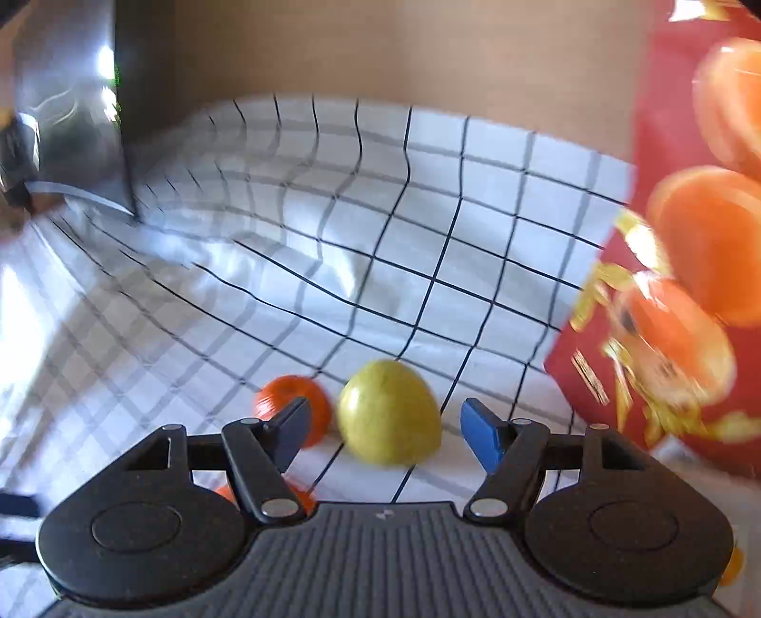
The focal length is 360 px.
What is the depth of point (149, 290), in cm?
30.2
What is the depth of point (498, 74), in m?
0.181
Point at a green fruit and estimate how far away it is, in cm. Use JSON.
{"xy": [389, 419], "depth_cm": 17.6}
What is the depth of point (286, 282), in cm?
27.4
